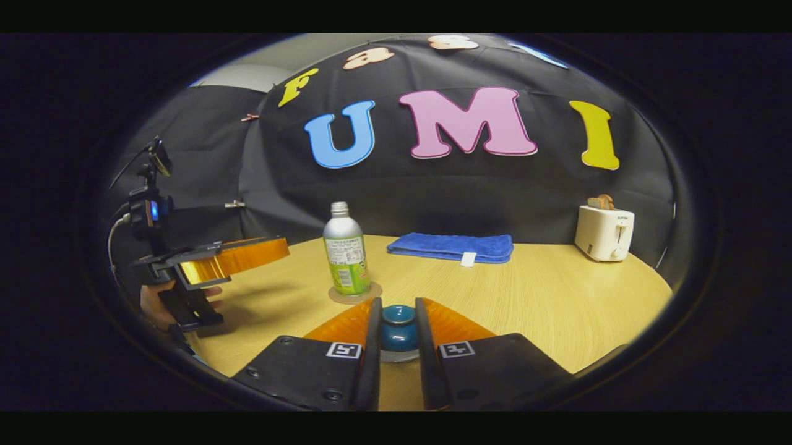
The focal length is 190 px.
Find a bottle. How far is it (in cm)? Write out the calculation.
Position in the image: (345, 254)
Opposite edges: (326, 254), (365, 246)
Size in pixels = √((365 − 326)² + (254 − 246)²) = 40 px
True size ≈ 6.6 cm
Distance from the camera = focal length × true size / size in pixels = 190 × 6.6 / 40 = 31.4 cm
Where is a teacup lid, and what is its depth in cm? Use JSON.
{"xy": [398, 329], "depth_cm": 11.2}
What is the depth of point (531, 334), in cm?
15.3
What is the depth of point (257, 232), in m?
0.77
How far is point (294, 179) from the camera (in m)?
0.75
